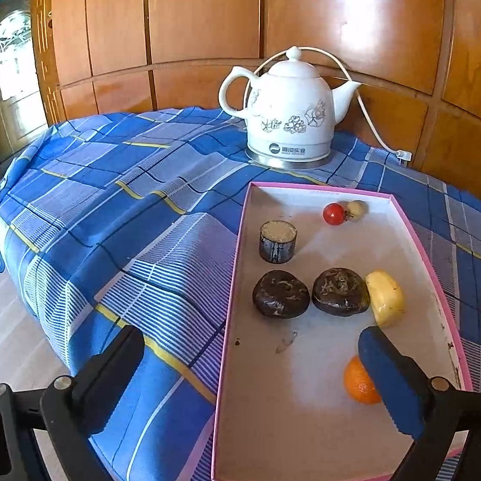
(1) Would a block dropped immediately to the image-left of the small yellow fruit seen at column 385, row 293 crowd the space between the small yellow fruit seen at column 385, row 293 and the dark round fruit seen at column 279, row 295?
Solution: Yes
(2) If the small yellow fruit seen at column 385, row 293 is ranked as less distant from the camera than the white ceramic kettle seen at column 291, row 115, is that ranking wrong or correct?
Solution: Correct
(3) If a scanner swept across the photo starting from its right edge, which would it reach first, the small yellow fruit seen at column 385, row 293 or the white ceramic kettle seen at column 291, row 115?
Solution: The small yellow fruit
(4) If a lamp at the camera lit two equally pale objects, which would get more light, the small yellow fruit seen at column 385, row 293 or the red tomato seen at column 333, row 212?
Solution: The small yellow fruit
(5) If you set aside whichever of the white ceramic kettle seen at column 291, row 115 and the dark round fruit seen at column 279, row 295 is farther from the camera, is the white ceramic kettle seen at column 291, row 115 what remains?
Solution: No
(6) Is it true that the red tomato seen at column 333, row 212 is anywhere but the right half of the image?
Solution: No
